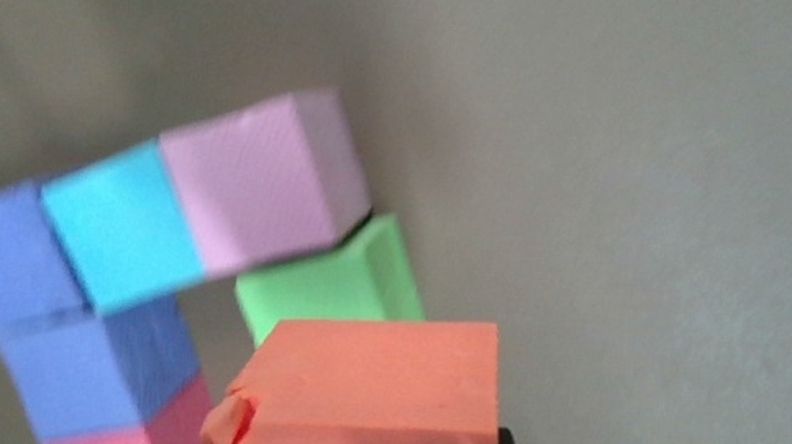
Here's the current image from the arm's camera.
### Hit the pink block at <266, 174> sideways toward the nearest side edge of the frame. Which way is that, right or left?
left

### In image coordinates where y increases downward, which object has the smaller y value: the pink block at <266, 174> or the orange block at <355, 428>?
the pink block

